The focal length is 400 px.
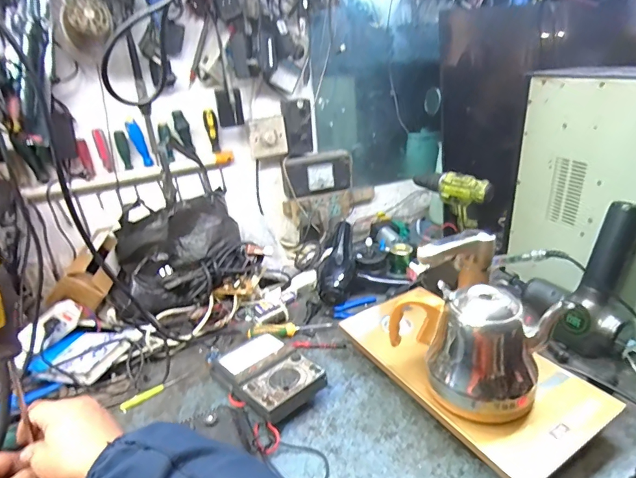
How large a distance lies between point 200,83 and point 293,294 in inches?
20.89

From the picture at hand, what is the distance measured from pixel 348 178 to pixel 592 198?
0.56 m

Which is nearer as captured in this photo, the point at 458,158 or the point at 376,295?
the point at 376,295

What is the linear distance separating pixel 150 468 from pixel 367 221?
90.9 cm

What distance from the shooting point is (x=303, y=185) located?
102.7 centimetres

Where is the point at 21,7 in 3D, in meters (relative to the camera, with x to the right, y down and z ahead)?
(-0.515, -0.402, 0.699)

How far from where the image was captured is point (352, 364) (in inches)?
28.04

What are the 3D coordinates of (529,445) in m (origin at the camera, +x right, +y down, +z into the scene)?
(0.256, 0.250, 0.486)

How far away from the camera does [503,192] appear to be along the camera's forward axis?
99.7cm

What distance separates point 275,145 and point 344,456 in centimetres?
70.1

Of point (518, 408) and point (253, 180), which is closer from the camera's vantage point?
point (518, 408)

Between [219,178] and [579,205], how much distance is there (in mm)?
779

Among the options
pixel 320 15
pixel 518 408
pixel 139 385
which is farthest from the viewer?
pixel 320 15

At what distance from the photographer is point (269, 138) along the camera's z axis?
967mm

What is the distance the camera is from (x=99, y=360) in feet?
2.27

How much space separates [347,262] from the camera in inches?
34.67

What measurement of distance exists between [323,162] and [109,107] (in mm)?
494

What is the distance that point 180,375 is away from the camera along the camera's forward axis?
721mm

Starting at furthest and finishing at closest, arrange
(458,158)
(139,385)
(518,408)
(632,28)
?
(632,28) > (458,158) > (139,385) > (518,408)

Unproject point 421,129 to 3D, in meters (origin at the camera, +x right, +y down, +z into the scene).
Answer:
(0.320, -0.338, 1.246)

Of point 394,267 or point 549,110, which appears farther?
point 394,267

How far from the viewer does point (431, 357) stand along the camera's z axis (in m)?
0.56

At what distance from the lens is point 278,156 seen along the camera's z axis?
102.2cm
